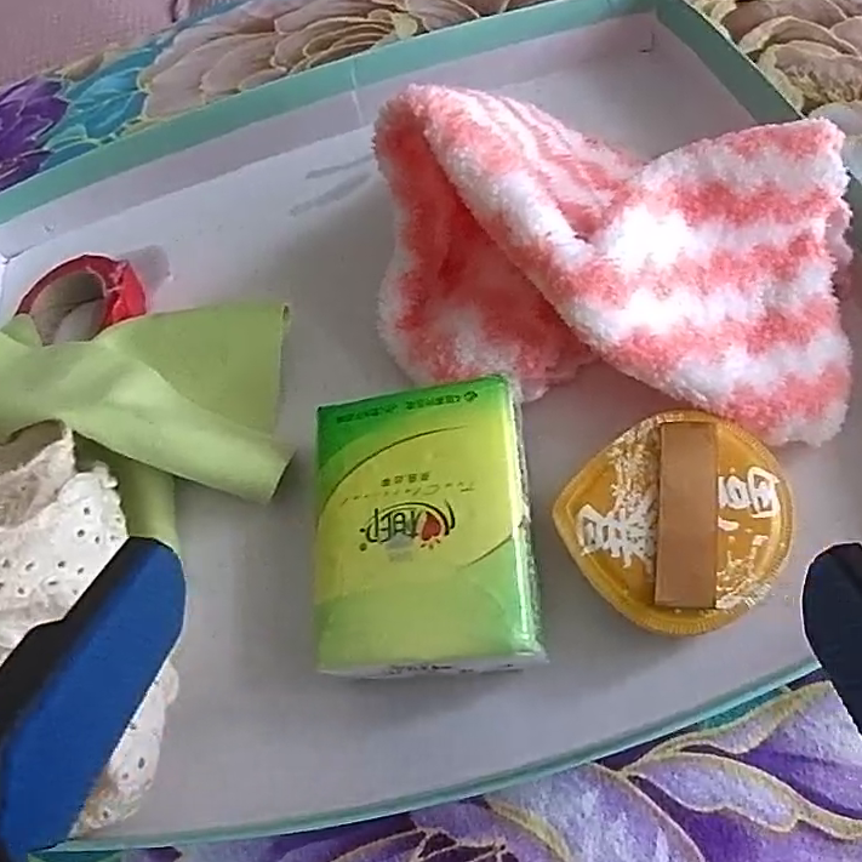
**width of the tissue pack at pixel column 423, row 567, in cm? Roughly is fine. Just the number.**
5

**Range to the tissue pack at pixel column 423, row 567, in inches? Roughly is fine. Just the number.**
6

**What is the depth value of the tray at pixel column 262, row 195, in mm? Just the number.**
258

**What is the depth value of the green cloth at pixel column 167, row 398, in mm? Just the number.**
180

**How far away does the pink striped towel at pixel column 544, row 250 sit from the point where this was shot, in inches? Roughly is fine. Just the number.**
6

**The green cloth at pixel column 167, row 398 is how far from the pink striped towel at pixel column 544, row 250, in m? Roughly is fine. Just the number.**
0.10

